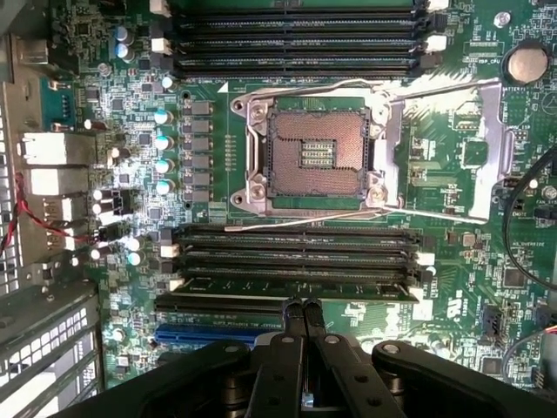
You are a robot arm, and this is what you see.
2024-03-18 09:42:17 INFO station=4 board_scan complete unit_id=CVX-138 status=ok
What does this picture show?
A black gripper is positioned over a green computer motherboard with a processor socket, long memory slots and a blue expansion slot.
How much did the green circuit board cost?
Can't tell from the photo.
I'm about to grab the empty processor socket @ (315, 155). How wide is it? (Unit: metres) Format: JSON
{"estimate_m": 0.056}
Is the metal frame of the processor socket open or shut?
Open
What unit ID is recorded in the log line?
The unit ID recorded is CVX-138.
